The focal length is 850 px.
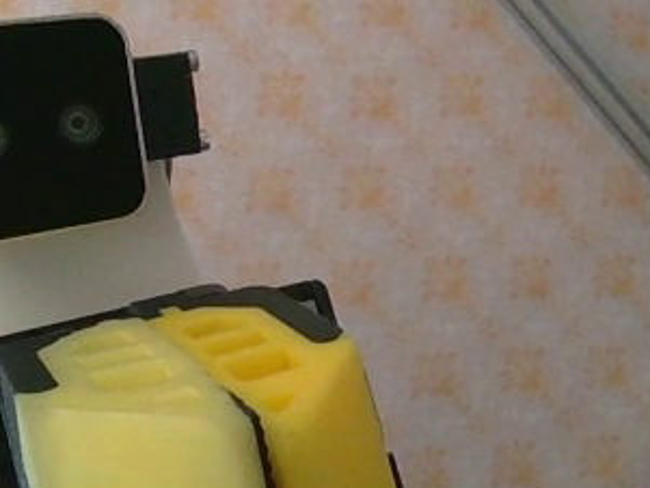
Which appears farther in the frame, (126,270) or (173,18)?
(173,18)

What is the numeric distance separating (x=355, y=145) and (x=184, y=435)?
0.750m

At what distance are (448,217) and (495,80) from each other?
0.494 feet

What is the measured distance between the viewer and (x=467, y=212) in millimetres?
857

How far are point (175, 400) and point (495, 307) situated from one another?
0.774 metres

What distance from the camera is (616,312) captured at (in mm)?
881

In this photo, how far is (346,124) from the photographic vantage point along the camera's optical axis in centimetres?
83.9

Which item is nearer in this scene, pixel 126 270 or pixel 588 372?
pixel 126 270

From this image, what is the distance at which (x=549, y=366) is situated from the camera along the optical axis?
864 millimetres

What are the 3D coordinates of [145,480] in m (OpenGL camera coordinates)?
(-0.022, -0.029, -0.102)

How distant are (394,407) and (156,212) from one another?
2.228 ft

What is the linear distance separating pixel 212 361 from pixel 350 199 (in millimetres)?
716

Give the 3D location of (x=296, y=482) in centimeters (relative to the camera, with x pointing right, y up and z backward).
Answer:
(-0.3, -2.8, -10.0)

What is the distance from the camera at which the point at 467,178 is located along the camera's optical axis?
859mm

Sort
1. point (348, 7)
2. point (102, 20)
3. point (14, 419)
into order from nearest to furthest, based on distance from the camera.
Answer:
point (14, 419), point (102, 20), point (348, 7)

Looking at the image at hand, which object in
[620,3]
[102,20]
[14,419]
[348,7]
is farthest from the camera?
[348,7]

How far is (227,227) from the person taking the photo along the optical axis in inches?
31.90

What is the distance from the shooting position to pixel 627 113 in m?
0.871

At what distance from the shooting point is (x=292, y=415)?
104mm

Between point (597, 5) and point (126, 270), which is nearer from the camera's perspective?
point (126, 270)

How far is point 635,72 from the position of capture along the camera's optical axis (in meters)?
0.846

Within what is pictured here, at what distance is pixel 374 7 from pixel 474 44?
0.359ft

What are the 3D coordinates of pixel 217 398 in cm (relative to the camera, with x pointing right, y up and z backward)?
(-1.4, -2.0, -10.7)
